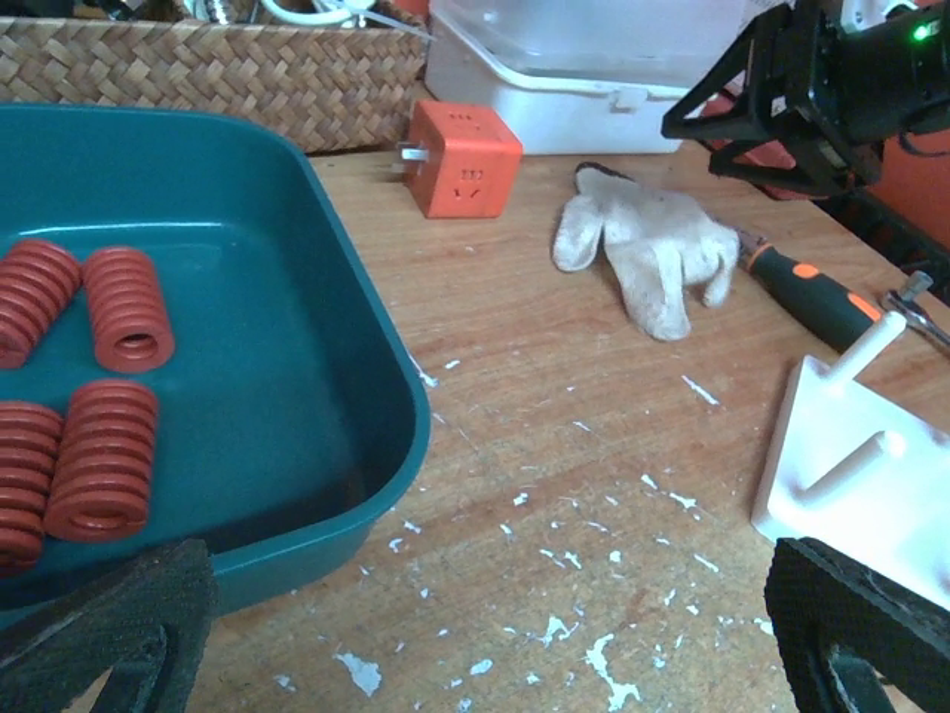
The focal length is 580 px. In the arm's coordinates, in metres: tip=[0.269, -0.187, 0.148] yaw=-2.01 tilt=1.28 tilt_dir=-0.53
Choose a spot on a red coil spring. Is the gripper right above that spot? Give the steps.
Red coil spring: at (100, 493)
Going straight down, the gripper lands: below the image
Error right in the image: about -0.103 m
Error up in the image: about 0.059 m
Image right, in the arm's axes = (cos(yaw), sin(yaw)) = (cos(-2.01), sin(-2.01)) = (-0.425, -0.905)
Image up, in the arm's axes = (-sin(yaw), cos(yaw)) = (0.905, -0.425)
Move = error right * image right + error up * image up = -0.103 * (-0.425, -0.905) + 0.059 * (0.905, -0.425) = (0.097, 0.068) m
Goal = tip + move = (0.269, -0.187) + (0.097, 0.068) = (0.366, -0.119) m
Distance to move = sqrt(0.097^2 + 0.068^2) = 0.118 m
Lined up (within 0.02 m)? 0.118 >= 0.02, so no
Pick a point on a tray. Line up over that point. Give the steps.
Tray: at (294, 422)
Going straight down, the gripper lands: below the image
Error right in the image: about -0.056 m
Error up in the image: about 0.123 m
Image right, in the arm's axes = (cos(yaw), sin(yaw)) = (cos(-2.01), sin(-2.01)) = (-0.425, -0.905)
Image up, in the arm's axes = (-sin(yaw), cos(yaw)) = (0.905, -0.425)
Move = error right * image right + error up * image up = -0.056 * (-0.425, -0.905) + 0.123 * (0.905, -0.425) = (0.135, -0.002) m
Goal = tip + move = (0.269, -0.187) + (0.135, -0.002) = (0.404, -0.189) m
Distance to move = sqrt(0.135^2 + (-0.002)^2) = 0.135 m
Already lined up (within 0.02 m)? 0.135 >= 0.02, so no
